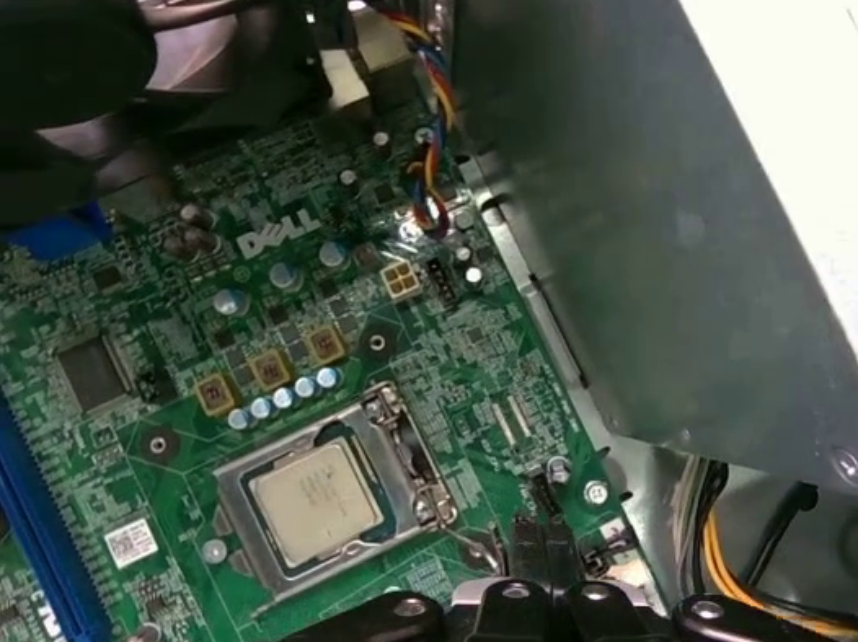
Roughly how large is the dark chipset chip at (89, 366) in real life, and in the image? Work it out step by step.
Actual size: about 2.0 cm
Endpoints: (79, 344), (107, 403)
Size in pixels = sqrt((107 - 79)^2 + (403 - 344)^2) = 65 px
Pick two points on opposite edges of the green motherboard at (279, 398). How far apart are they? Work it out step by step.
Actual size: about 16.0 cm
Endpoints: (50, 494), (520, 299)
Size in pixels = sqrt((520 - 50)^2 + (494 - 299)^2) = 509 px
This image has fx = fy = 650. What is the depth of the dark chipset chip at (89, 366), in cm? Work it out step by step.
Depth = focal length * actual size / size in pixels = 650 * 2.0 / 65 = 20.0 cm
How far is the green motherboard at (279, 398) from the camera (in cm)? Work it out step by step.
Depth = focal length * actual size / size in pixels = 650 * 16.0 / 509 = 20.4 cm
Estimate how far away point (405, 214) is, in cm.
21.6
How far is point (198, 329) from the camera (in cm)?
20.6
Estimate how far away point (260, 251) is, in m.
0.210
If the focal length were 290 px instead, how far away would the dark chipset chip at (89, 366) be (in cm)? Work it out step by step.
Depth = focal length * actual size / size in pixels = 290 * 2.0 / 65 = 8.9 cm
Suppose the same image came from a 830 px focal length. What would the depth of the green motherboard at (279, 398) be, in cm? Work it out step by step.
Depth = focal length * actual size / size in pixels = 830 * 16.0 / 509 = 26.1 cm
